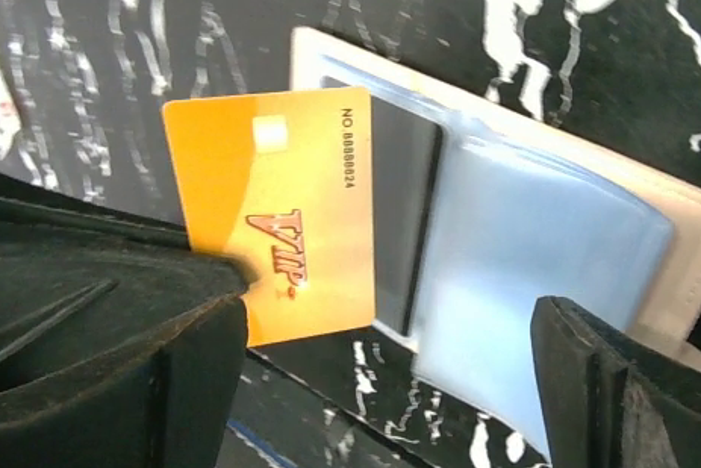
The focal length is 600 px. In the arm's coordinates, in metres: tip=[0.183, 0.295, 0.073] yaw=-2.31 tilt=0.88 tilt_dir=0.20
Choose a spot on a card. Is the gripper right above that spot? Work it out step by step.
Card: pixel (273, 168)
Going straight down, the gripper lands at: (499, 250)
Offset right in the picture ≈ -0.043 m
Offset up in the picture ≈ 0.027 m
Picture right, in the arm's axes = (cos(yaw), sin(yaw)) = (cos(-2.31), sin(-2.31)) = (-0.674, -0.739)
Picture up, in the arm's axes = (-sin(yaw), cos(yaw)) = (0.739, -0.674)
Move = offset right × picture right + offset up × picture up = -0.043 × (-0.674, -0.739) + 0.027 × (0.739, -0.674) = (0.049, 0.014) m
Target = tip + move = (0.183, 0.295) + (0.049, 0.014) = (0.232, 0.309) m
Distance to move = √(0.049² + 0.014²) = 0.051 m
Lined up (within 0.02 m)? 0.051 ≥ 0.02, so no
